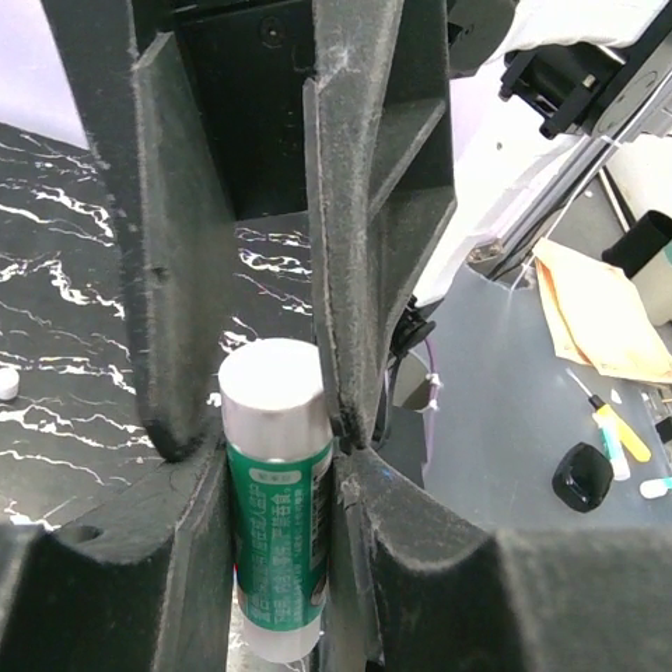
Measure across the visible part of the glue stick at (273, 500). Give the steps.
Physical span ≈ 1.7 cm
Endpoints: (235, 504), (327, 496)
Span in pixels = √((327 − 235)² + (504 − 496)²) = 92 px
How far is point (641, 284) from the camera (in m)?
2.475
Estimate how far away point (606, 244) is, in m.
2.888
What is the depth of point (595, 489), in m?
0.676
